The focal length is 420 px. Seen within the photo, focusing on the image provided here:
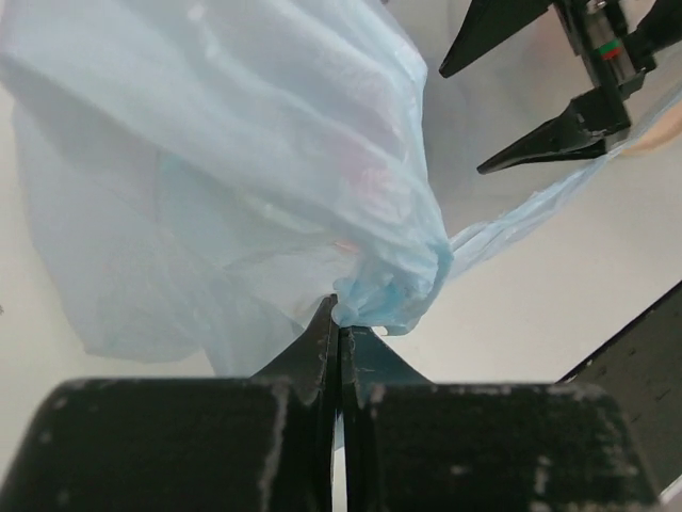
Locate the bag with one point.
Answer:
(234, 159)

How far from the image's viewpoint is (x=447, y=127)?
0.380 metres

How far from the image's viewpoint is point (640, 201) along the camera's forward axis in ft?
1.267

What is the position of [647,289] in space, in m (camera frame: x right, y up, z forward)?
(0.279, -0.029, 0.374)

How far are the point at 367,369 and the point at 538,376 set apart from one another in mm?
326

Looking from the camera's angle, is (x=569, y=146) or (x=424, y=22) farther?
(x=424, y=22)

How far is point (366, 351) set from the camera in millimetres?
94

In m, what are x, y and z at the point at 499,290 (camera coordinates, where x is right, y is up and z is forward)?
(0.136, -0.029, 0.363)

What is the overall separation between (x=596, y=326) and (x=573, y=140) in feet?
0.682

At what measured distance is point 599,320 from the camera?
366 mm

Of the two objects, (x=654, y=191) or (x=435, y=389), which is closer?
(x=435, y=389)

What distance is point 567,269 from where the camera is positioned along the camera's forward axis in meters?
0.371

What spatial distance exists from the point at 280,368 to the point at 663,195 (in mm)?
450

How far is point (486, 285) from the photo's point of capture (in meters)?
0.362

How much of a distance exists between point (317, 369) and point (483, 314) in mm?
304

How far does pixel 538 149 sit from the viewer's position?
0.252 meters

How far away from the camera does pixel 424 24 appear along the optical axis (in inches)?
15.37

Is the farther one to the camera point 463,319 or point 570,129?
point 463,319
